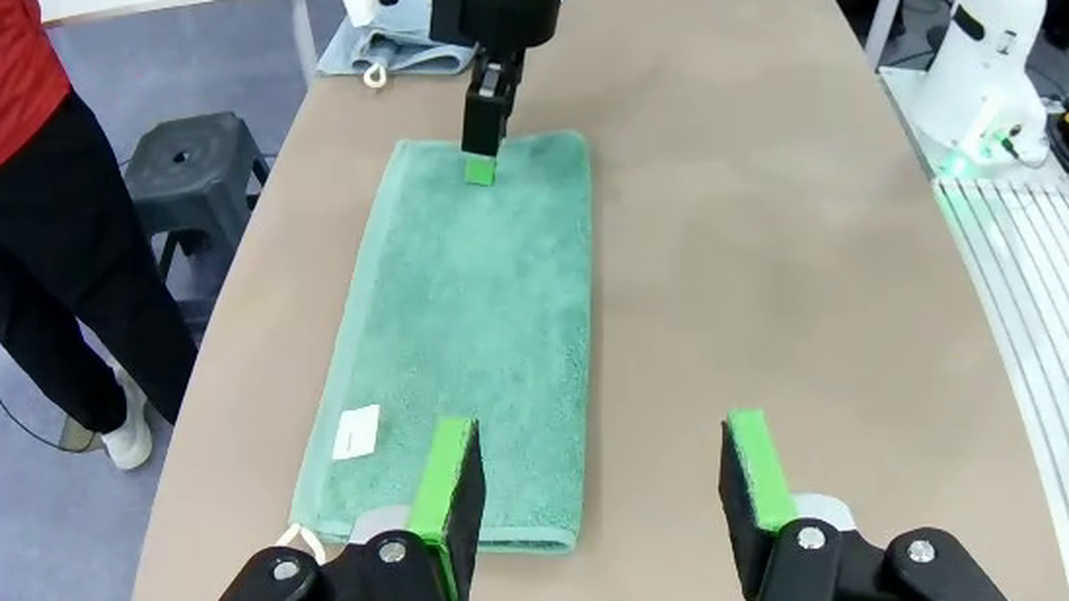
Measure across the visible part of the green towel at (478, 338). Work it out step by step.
Real span ≈ 17.5 cm
Opposite edges: (339, 331), (588, 344)
Span in the image = sqrt((588 - 339)^2 + (344 - 331)^2) = 249 px
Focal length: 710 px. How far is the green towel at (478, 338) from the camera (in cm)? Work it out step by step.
Distance = focal length * real span / span in the image = 710 * 17.5 / 249 = 49.9 cm
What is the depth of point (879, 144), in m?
0.65
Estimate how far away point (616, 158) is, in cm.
60.6
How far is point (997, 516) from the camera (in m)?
0.40
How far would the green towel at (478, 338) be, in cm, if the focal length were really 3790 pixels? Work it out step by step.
Distance = focal length * real span / span in the image = 3790 * 17.5 / 249 = 266.4 cm
